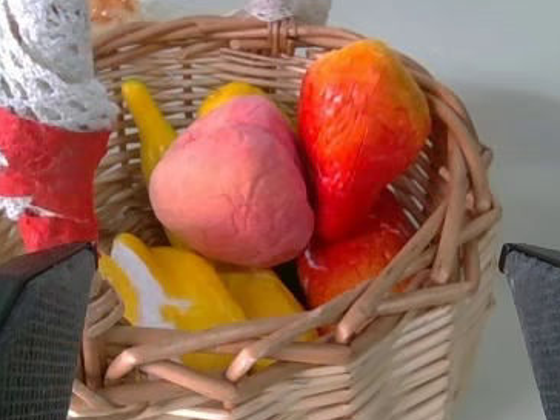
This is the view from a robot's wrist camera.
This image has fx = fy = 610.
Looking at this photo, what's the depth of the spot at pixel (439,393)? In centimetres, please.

18.4

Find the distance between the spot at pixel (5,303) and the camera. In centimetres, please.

7.0

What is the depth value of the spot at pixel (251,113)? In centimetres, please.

22.7

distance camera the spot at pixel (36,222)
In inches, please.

4.7

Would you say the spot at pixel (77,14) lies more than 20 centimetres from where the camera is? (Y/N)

N.

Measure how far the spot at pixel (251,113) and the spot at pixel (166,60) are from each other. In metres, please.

0.073

